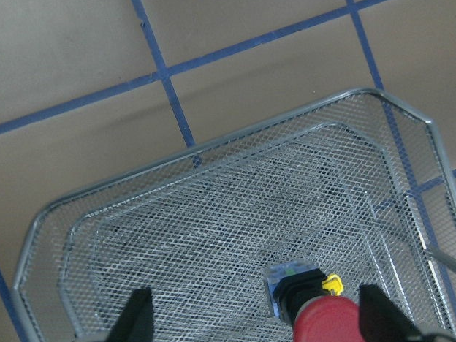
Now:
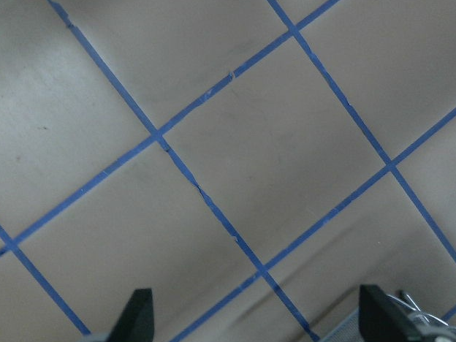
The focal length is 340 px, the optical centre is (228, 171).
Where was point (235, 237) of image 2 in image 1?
[142, 21]
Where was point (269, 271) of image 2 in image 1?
[171, 77]
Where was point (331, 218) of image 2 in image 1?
[266, 41]
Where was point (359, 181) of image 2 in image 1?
[311, 11]
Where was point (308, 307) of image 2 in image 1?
[207, 138]
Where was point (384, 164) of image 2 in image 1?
[345, 4]
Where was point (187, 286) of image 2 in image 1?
[62, 59]
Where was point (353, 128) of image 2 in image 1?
out of view
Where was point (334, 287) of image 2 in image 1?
[245, 126]
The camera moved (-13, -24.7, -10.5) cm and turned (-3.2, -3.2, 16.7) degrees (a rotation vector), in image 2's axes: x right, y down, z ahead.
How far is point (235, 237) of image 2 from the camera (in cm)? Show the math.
Same point in image 1: (142, 21)
Lens distortion: small
Without the rotation = (142, 21) rotated by (3.2, 3.2, -16.7) degrees = (118, 30)
Disparity in y = 30 - 237 = -207 px
Pixels from centre = 30 - 171 = -141 px
Depth = (focal length * move down - pixels from centre * move ahead) / disparity = (340 * (-24.7) - (-141) * (-10.5)) / (-207) = (-8398 - 1480.5) / (-207) = -9878.5 / (-207) = 47.7 cm
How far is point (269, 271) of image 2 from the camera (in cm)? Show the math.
Same point in image 1: (171, 77)
Lens distortion: small
Without the rotation = (171, 77) rotated by (3.2, 3.2, -16.7) degrees = (162, 75)
Disparity in y = 75 - 271 = -196 px
Pixels from centre = 75 - 171 = -96 px
Depth = (focal length * move down - pixels from centre * move ahead) / disparity = (340 * (-24.7) - (-96) * (-10.5)) / (-196) = (-8398 - 1008) / (-196) = -9406 / (-196) = 48.0 cm
